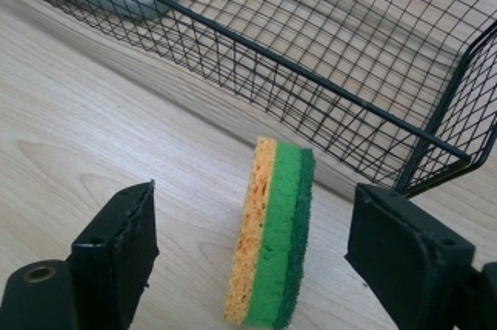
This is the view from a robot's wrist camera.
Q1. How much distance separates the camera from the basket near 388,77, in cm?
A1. ~25cm.

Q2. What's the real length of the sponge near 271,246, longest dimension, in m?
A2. ~0.07m.

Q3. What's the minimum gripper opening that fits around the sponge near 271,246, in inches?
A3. ~1in.

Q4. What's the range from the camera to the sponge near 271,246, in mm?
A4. ~122mm.

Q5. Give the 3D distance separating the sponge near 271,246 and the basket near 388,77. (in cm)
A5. ~20cm.

